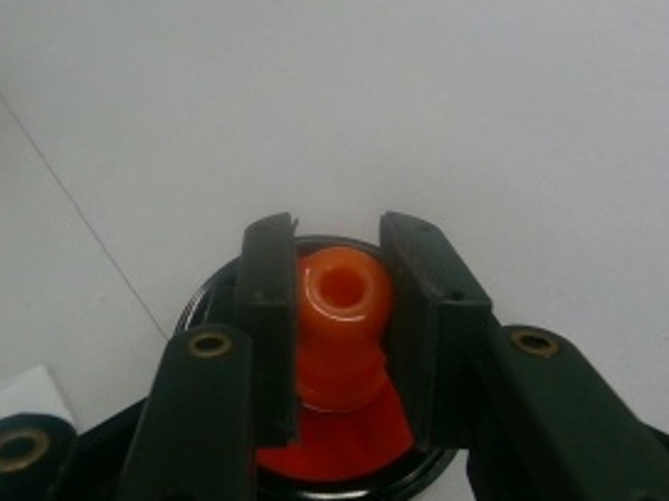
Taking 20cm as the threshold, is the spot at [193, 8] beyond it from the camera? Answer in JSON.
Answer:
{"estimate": true}
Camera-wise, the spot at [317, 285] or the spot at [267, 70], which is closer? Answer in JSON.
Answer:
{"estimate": "spot at [317, 285]"}
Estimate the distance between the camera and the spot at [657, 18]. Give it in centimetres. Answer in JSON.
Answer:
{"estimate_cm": 24.0}
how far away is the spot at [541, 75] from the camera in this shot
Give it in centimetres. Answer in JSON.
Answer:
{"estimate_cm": 21.2}
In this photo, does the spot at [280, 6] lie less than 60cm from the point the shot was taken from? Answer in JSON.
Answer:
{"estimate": true}
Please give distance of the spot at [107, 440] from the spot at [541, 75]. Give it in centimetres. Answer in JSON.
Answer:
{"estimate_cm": 20.5}
